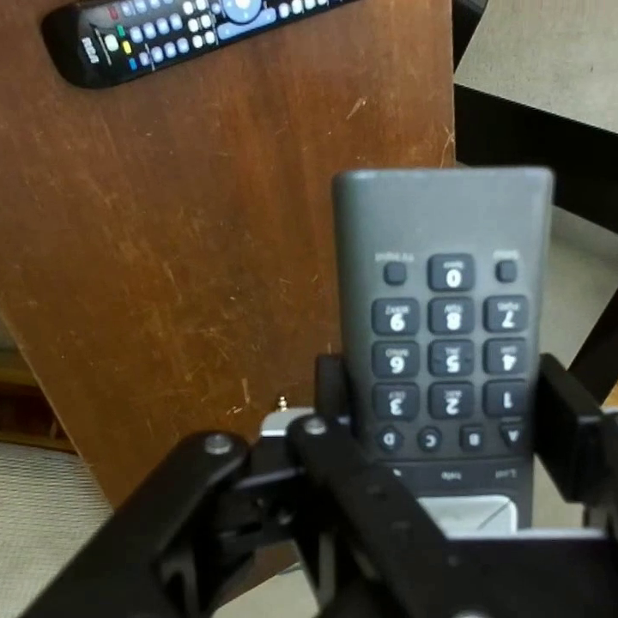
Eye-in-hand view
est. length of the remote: 8 centimeters
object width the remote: 5 centimeters
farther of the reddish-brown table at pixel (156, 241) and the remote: The reddish-brown table
